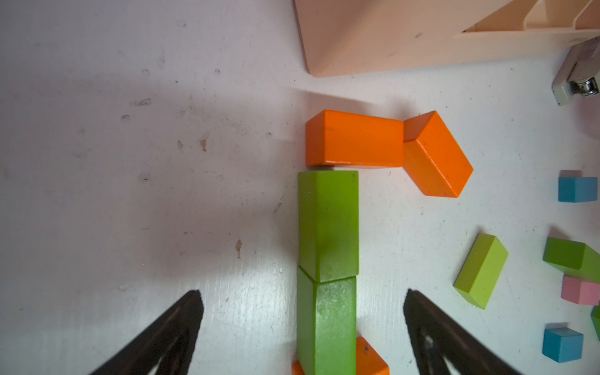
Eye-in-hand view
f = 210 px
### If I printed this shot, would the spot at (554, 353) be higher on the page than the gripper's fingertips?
No.

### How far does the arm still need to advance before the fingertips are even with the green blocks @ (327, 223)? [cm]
Estimated 3.6 cm.

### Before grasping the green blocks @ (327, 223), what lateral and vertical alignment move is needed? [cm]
The move is 1.6 cm to the right and 1.5 cm up.

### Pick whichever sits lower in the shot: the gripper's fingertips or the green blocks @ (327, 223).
In the shot, the gripper's fingertips appear lower than the green blocks @ (327, 223).

